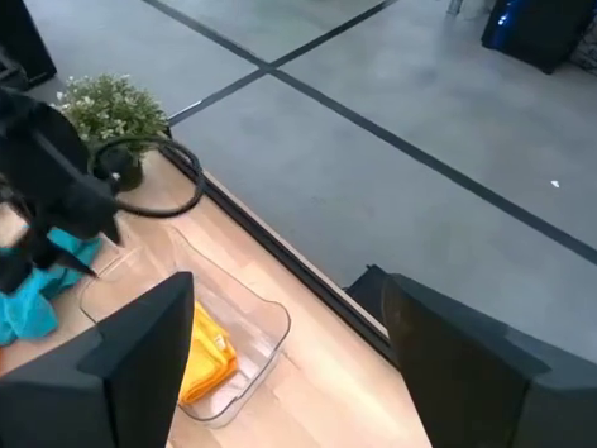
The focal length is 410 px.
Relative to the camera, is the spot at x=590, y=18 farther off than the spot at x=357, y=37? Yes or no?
no
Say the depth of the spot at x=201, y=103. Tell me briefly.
Approximately 2.19 m.
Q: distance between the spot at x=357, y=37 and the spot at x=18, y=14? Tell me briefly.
Roughly 1.89 m.
